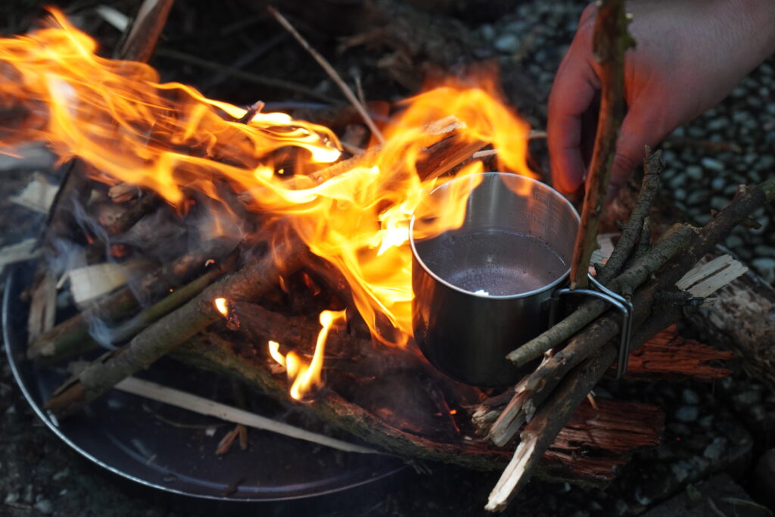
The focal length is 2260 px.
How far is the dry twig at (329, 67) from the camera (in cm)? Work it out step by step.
Edge pixels: (270, 5), (384, 140)
True size ≈ 10.0 cm
Size in the image = sqrt((384 - 270)^2 + (140 - 5)^2) = 177 px
Distance from the camera = focal length * true size / size in the image = 2260 * 10.0 / 177 = 127.7 cm
